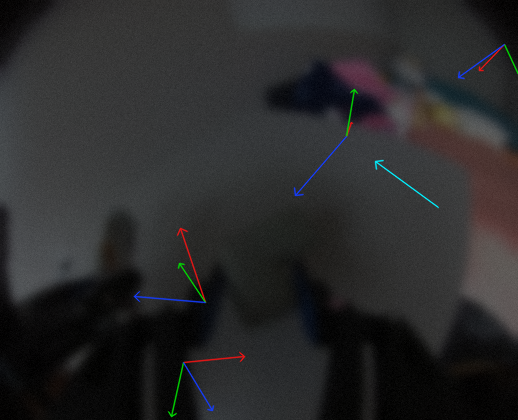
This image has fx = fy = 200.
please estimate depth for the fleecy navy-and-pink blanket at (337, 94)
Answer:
about 39.1 centimetres
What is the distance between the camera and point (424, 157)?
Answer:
about 20.9 centimetres
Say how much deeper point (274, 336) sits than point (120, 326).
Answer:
about 7.4 centimetres
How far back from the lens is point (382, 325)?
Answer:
about 6.2 centimetres
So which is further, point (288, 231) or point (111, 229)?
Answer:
point (111, 229)
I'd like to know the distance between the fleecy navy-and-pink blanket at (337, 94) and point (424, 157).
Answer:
about 28.6 centimetres
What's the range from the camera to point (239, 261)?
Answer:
about 10.6 centimetres
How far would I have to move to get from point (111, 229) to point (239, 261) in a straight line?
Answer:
about 12.7 centimetres
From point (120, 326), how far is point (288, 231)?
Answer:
about 9.9 centimetres
